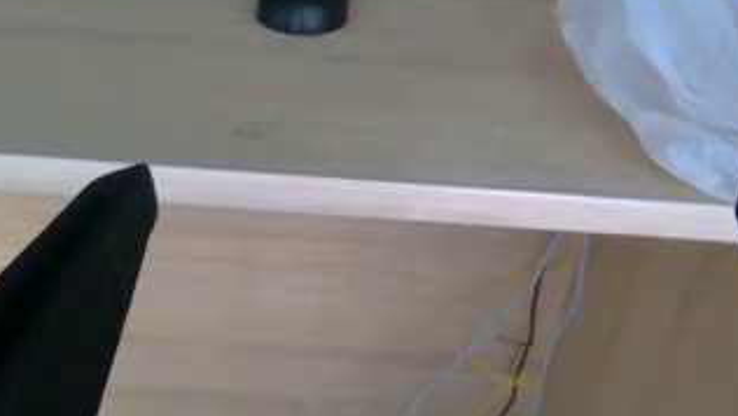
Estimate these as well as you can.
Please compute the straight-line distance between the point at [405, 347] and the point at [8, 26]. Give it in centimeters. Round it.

72

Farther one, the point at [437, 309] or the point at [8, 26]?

point at [437, 309]

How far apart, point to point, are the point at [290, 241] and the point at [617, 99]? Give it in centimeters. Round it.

64

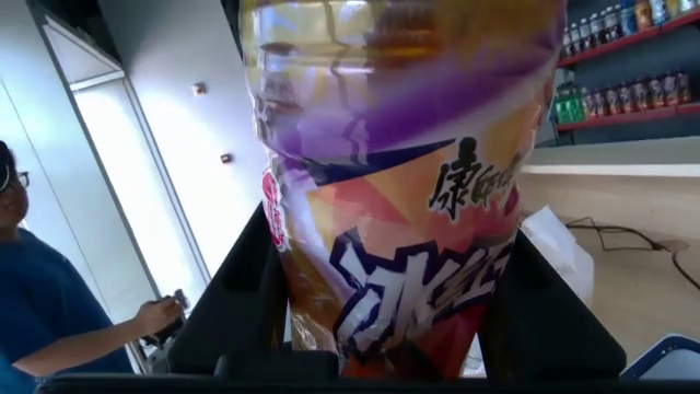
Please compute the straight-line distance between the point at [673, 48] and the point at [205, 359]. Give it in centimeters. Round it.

247

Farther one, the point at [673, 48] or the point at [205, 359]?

point at [673, 48]

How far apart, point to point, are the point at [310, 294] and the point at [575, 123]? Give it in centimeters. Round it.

241

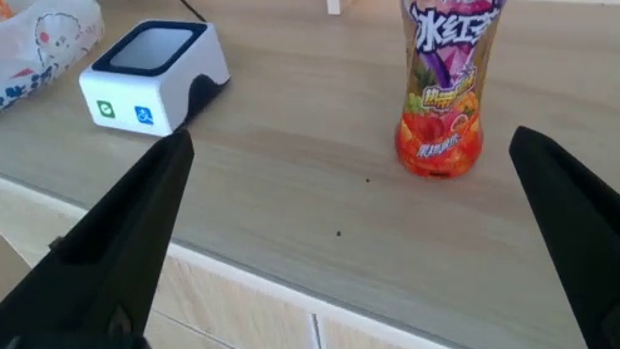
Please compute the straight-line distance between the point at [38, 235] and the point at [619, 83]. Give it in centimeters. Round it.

60

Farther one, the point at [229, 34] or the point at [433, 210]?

point at [229, 34]

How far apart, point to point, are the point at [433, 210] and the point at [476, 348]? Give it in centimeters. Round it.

10

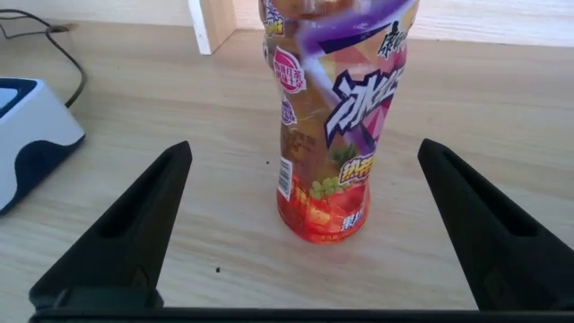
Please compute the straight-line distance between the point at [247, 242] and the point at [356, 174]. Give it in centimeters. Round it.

10

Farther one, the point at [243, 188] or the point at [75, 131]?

point at [75, 131]

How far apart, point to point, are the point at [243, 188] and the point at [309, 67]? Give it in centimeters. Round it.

15

